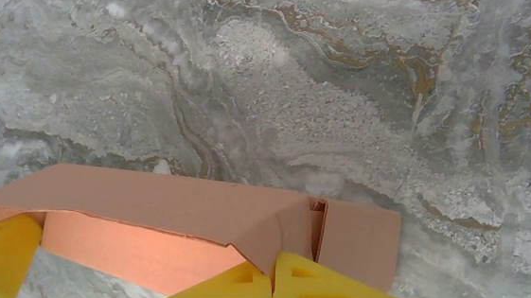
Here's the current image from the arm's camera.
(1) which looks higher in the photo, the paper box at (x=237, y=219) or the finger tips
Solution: the paper box at (x=237, y=219)
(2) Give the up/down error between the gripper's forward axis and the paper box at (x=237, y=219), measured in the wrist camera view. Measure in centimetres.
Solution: up 1.3
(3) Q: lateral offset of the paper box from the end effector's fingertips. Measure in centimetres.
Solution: left 0.9
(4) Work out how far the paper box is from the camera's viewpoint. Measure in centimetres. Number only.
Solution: 9.3
